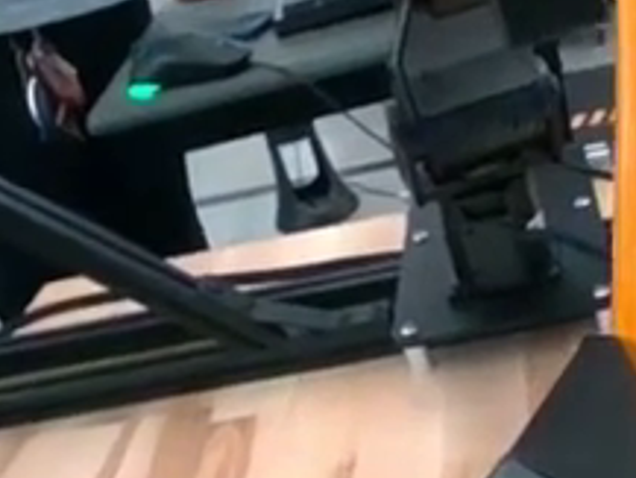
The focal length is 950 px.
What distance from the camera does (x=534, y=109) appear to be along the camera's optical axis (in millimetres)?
458

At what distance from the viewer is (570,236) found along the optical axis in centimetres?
52.6

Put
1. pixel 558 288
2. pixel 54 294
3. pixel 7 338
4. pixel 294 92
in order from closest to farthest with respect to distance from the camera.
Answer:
pixel 558 288
pixel 7 338
pixel 54 294
pixel 294 92

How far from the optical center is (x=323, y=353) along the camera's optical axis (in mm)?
552

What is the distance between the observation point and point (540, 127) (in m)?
0.462

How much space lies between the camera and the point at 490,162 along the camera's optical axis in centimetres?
47.7

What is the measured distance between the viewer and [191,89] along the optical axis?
903 mm

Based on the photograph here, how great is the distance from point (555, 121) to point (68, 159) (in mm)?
598

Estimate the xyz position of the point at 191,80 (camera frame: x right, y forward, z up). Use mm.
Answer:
(-111, 914, 147)

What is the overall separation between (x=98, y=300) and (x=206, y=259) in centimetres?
7.9

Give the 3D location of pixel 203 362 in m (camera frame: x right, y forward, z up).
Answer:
(-0.062, 0.574, -0.071)

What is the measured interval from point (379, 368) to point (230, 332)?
87 millimetres

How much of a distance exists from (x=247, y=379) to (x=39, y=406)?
126 mm

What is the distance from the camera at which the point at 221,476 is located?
0.503 m

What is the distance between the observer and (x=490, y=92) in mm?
456

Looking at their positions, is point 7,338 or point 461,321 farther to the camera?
point 7,338

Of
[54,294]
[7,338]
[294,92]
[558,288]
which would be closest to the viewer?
[558,288]

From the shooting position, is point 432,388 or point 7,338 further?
point 7,338

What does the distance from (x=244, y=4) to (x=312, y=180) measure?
162.5 cm

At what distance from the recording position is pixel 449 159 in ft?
1.531

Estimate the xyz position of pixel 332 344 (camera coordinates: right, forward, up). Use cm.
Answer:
(1.1, 54.8, -5.9)

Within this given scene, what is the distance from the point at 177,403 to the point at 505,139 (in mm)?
249
